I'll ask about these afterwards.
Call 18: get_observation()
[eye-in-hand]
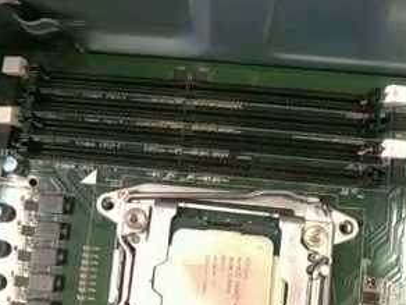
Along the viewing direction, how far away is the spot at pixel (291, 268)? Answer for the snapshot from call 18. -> 0.21 metres.
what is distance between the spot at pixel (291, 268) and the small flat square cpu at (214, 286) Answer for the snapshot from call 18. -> 0.03 metres.
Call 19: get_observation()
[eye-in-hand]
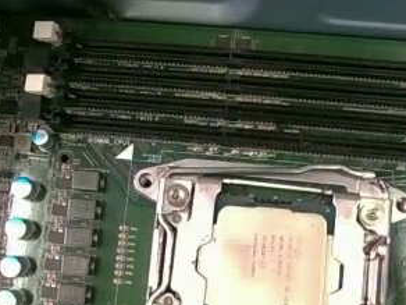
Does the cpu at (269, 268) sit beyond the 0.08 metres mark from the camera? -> Yes.
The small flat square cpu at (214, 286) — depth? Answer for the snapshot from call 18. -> 0.21 metres.
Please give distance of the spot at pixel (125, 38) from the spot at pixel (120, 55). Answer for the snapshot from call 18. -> 0.01 metres.
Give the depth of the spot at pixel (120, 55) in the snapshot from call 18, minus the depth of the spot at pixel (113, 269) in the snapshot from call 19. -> 0.03 metres.
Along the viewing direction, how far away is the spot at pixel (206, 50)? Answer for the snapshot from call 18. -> 0.23 metres.
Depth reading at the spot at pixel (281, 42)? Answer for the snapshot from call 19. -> 0.22 metres.
